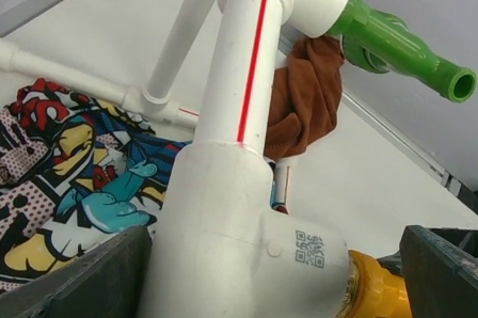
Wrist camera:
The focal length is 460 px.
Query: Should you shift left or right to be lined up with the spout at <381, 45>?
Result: right
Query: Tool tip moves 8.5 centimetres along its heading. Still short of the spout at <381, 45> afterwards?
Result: yes
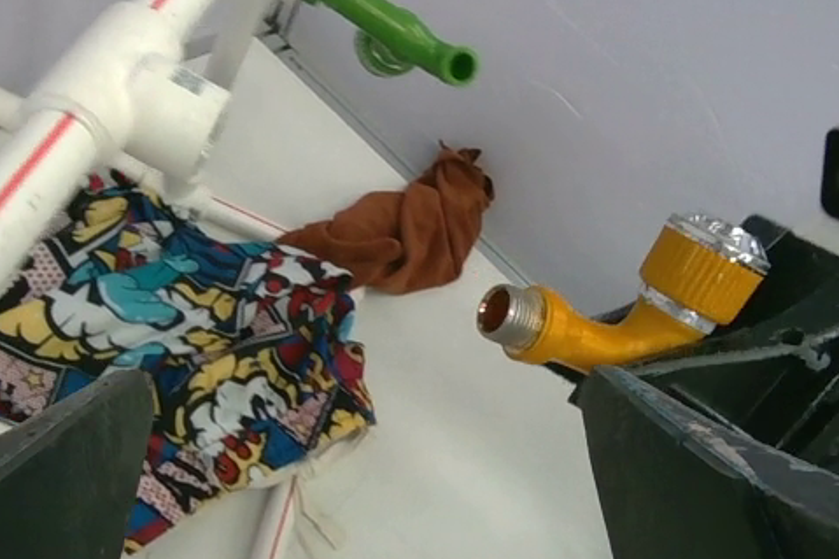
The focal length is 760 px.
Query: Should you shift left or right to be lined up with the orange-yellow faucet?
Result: right
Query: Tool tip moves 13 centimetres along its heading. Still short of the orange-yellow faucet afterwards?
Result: no
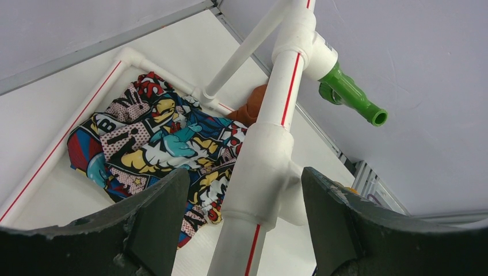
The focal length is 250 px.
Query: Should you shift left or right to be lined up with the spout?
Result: right
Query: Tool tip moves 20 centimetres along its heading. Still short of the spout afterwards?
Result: no
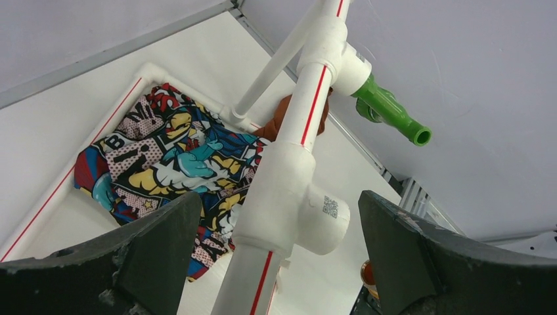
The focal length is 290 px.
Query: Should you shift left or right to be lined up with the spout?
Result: right
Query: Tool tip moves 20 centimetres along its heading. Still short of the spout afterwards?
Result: no
